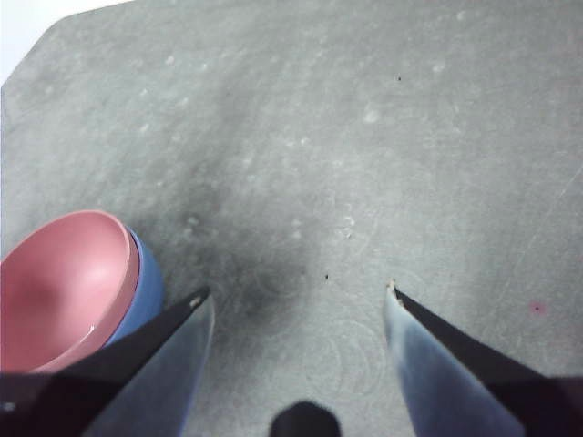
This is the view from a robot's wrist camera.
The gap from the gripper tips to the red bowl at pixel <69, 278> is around thirty-six centimetres.
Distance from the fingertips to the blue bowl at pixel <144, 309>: twenty-four centimetres.
